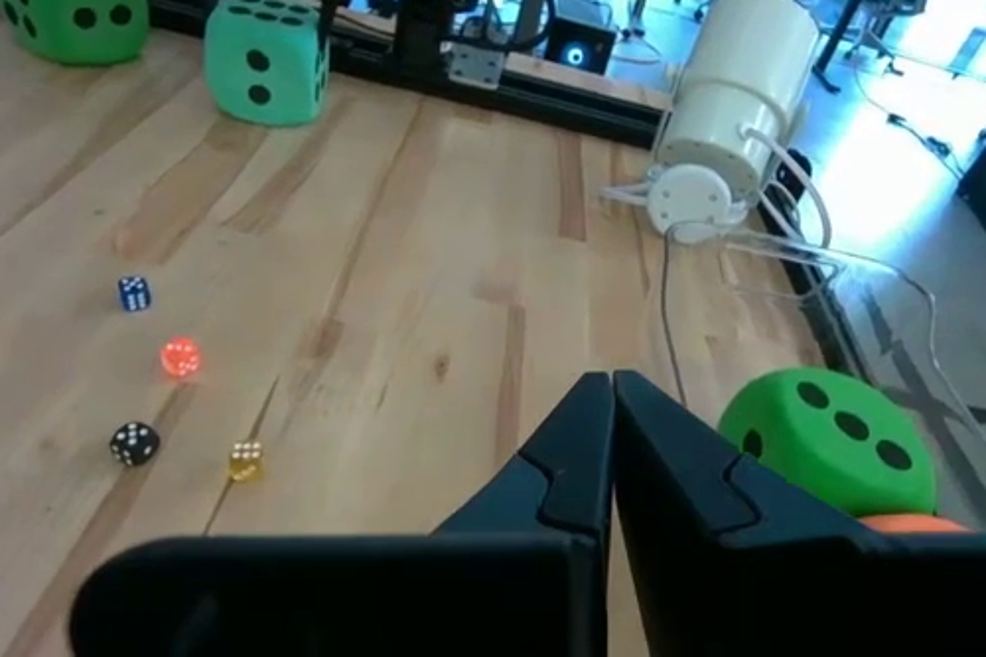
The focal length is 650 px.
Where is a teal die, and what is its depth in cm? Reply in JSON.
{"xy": [265, 64], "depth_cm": 49.6}
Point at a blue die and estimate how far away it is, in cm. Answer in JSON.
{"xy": [135, 291], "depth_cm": 34.4}
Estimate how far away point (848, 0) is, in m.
3.86
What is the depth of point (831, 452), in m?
0.28
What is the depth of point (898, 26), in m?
4.09
